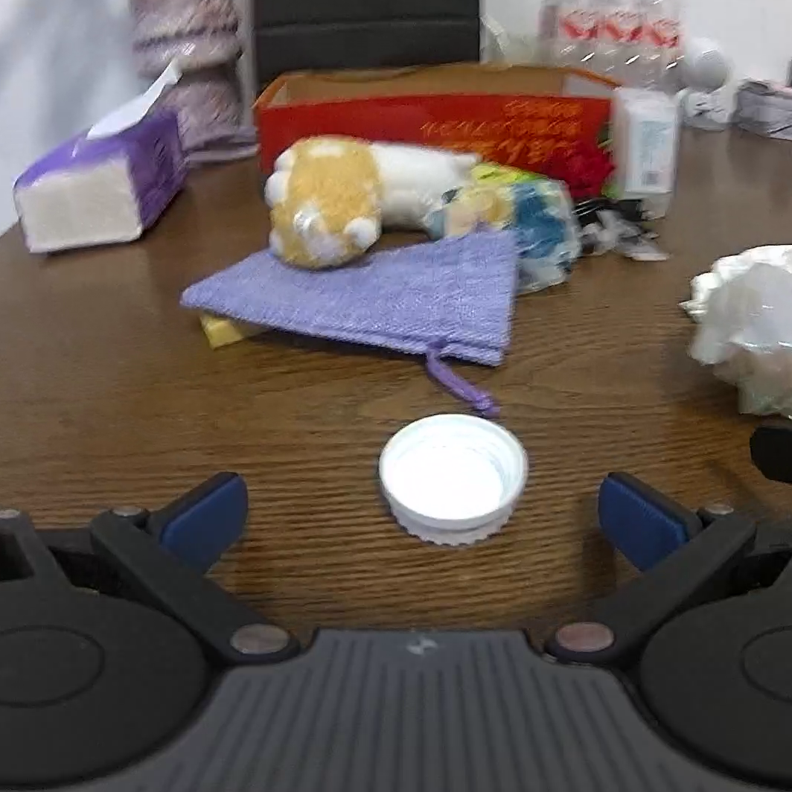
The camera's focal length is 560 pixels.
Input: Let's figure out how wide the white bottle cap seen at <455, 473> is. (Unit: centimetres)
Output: ~4.0 centimetres
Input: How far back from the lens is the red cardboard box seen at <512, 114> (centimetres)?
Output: ~38.0 centimetres
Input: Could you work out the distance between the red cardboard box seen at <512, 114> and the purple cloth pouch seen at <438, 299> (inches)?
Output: ~8.5 inches
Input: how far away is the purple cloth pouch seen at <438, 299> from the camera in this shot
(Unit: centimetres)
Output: ~23.4 centimetres
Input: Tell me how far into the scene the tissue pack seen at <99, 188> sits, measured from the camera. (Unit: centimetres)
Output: ~31.6 centimetres
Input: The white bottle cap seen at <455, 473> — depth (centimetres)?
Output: ~15.4 centimetres
